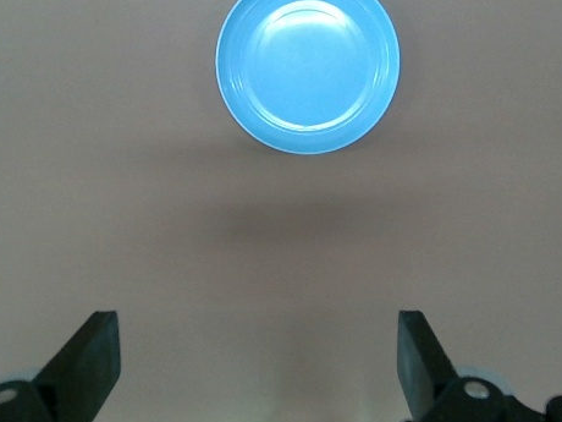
<question>How far forward until the jaws are level with the blue plate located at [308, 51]? I need it in cm.</question>
<answer>About 37.3 cm</answer>
<question>Give me the side offset to the blue plate, measured from the fingertips. I need it in cm.</question>
<answer>Right: 3.0 cm</answer>
